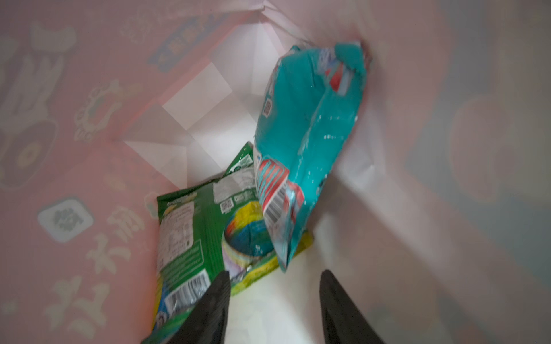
[request] Exercise: find the lateral displacement from the fingertips to the green pack. No need to be exact.
[reply] Left by 54 mm
[request] How far does the hand need to go straight ahead to be even with the green pack? No need to be exact.
[reply] 72 mm
